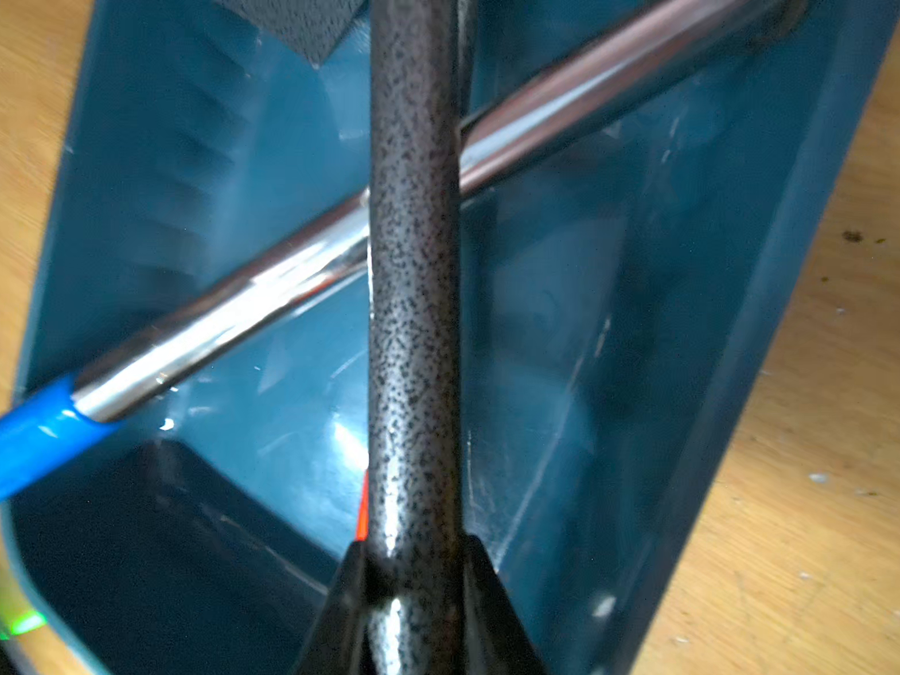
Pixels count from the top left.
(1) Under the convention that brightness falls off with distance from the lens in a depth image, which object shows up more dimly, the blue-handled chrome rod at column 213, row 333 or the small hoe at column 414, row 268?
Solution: The blue-handled chrome rod.
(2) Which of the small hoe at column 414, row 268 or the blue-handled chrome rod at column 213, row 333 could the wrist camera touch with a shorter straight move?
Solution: The small hoe.
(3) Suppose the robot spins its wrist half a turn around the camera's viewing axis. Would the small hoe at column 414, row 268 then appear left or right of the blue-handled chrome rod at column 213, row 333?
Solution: Left.
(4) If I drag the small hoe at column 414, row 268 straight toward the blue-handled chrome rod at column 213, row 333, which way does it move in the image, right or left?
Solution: Left.
